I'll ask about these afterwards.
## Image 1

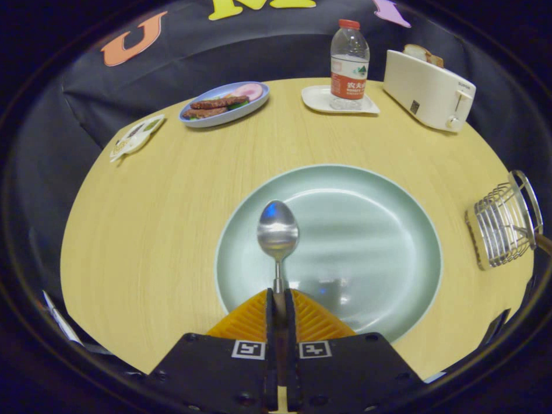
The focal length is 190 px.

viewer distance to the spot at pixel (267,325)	0.085 metres
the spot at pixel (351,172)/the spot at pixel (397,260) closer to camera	the spot at pixel (397,260)
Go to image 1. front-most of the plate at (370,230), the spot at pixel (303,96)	the plate at (370,230)
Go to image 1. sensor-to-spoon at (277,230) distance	0.169 metres
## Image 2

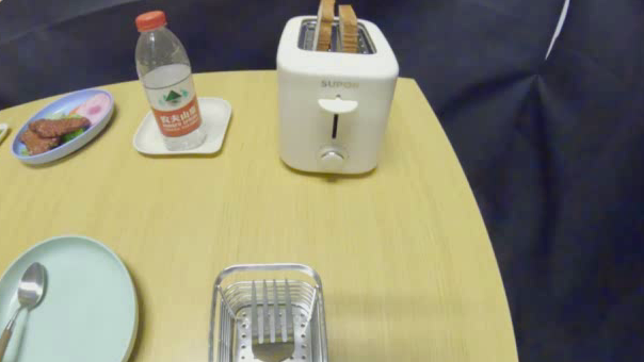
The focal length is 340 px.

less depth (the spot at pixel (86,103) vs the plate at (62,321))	the plate at (62,321)
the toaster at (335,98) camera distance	0.327 metres
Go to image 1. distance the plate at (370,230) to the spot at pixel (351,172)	0.072 metres
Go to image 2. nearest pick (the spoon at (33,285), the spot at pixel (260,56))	the spoon at (33,285)
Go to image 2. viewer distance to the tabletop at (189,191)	0.396 metres
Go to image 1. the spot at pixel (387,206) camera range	0.173 metres
